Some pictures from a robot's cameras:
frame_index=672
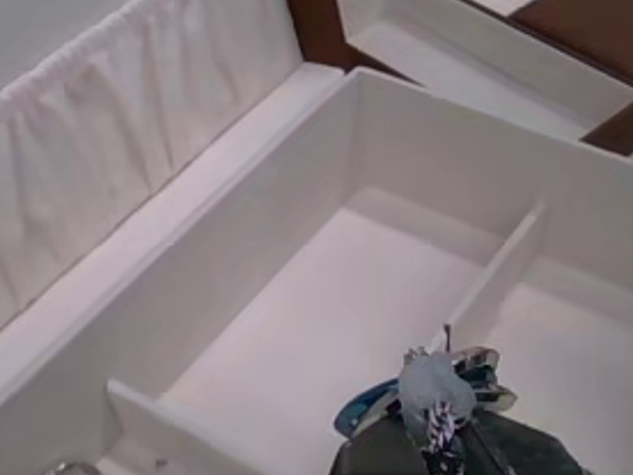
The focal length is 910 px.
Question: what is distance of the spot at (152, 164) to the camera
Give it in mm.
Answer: The camera is 298 millimeters from the spot at (152, 164).

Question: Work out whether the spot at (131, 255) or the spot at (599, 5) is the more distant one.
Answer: The more distant is the spot at (599, 5).

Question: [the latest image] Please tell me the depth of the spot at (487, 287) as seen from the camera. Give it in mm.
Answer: I'd say 301 millimeters.

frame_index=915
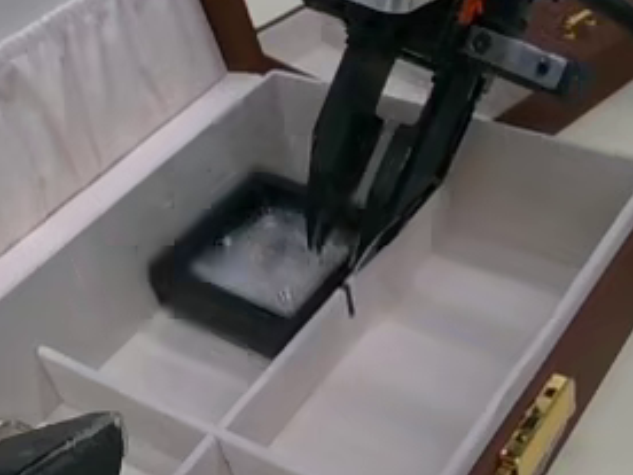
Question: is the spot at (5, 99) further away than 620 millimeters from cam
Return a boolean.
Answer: False

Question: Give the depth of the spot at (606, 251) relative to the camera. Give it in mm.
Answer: About 263 millimeters from the camera.

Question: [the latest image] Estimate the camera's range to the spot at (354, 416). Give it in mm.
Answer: The spot at (354, 416) sits about 306 millimeters away.

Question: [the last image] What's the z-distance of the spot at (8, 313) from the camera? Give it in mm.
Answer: About 296 millimeters from the camera.

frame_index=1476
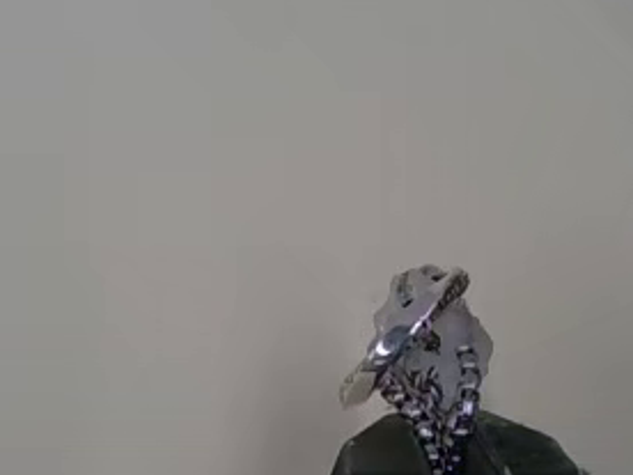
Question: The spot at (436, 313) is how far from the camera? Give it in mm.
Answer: Estimated at 100 millimeters.

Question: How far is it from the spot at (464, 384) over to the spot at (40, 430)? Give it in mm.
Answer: roughly 73 millimeters

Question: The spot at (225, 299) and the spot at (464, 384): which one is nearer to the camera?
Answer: The spot at (464, 384) is closer to the camera.

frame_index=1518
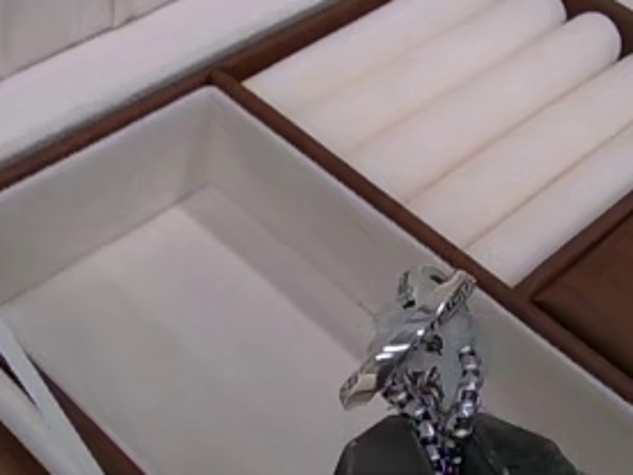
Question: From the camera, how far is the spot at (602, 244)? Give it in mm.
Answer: Depth: 154 millimeters.

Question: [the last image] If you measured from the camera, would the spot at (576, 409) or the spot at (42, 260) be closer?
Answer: the spot at (576, 409)

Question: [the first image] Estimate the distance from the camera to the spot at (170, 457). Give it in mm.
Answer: I'd say 278 millimeters.

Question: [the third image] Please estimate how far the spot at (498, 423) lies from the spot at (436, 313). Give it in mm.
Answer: The distance is about 17 millimeters.

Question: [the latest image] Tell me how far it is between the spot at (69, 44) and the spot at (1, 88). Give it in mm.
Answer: 16 millimeters

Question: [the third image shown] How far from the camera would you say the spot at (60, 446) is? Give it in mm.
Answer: Estimated at 134 millimeters.

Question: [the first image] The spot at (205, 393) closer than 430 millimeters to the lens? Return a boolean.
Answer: True

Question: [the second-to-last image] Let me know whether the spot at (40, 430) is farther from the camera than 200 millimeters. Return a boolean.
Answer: False

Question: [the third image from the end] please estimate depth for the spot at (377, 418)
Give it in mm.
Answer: That's 304 millimeters.

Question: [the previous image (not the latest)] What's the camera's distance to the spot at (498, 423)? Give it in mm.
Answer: Its depth is about 87 millimeters.

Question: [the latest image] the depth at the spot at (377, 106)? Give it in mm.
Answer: The spot at (377, 106) sits about 178 millimeters away.

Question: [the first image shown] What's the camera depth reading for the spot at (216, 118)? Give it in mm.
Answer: I'd estimate 319 millimeters.

